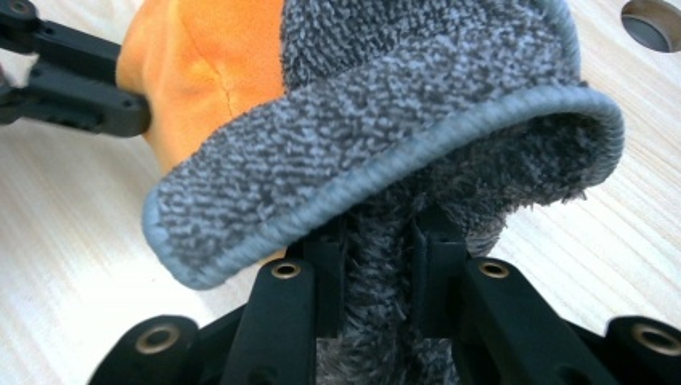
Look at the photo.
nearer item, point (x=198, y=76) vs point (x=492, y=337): Point (x=492, y=337).
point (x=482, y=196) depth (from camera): 3.9 inches.
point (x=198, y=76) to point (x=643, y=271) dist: 9.4 inches.
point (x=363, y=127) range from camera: 2.7 inches.
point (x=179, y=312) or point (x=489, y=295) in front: Point (x=489, y=295).
